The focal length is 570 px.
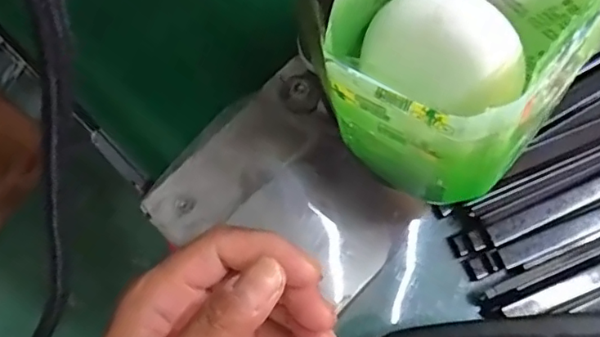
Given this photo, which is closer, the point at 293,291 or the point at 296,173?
the point at 293,291

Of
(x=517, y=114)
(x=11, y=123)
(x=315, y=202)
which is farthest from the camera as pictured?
(x=11, y=123)

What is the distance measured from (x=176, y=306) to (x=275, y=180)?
95 mm

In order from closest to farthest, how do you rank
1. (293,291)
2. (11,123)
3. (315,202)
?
(293,291), (315,202), (11,123)

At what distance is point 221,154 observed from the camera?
297 mm

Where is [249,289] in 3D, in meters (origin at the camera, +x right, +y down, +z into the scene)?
(-0.018, 0.043, 0.200)

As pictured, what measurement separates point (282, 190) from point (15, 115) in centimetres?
76.8

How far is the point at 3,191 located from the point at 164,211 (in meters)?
0.82

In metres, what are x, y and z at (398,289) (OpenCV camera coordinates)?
(0.048, 0.059, 0.279)

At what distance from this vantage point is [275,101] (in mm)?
306

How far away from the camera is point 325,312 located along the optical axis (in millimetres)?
220

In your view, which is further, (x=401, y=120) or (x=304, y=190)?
(x=304, y=190)

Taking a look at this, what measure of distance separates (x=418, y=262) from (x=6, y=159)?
2.787ft

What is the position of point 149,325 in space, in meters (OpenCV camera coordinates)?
(-0.056, 0.058, 0.211)

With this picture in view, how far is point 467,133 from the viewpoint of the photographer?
6.89 inches

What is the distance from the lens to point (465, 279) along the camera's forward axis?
278 millimetres

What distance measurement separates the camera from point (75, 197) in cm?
114.9

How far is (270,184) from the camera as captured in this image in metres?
0.29

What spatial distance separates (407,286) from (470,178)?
89 mm

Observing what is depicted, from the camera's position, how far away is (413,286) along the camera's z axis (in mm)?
279

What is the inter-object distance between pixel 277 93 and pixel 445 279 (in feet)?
0.42

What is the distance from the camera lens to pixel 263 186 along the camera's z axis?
0.29m
